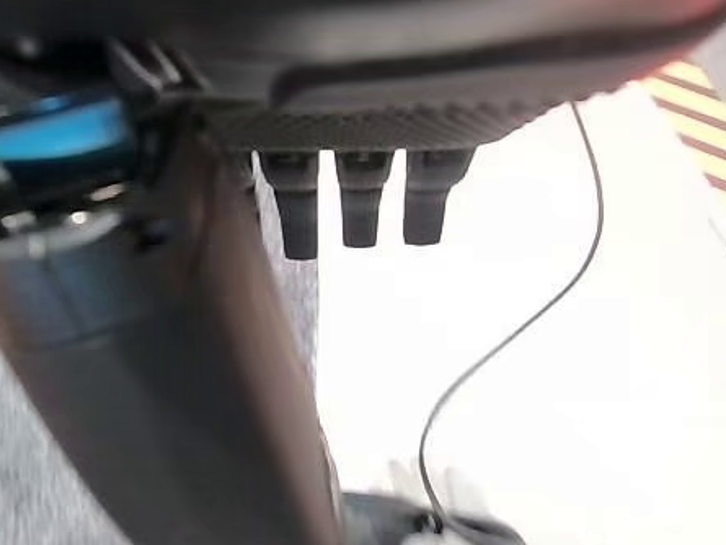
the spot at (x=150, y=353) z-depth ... 0.052 metres.
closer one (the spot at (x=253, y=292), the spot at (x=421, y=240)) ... The spot at (x=253, y=292).
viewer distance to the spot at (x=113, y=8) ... 0.044 metres.
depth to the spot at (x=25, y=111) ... 0.047 metres.
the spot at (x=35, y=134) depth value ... 0.047 metres.
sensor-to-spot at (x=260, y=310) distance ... 0.064 metres.
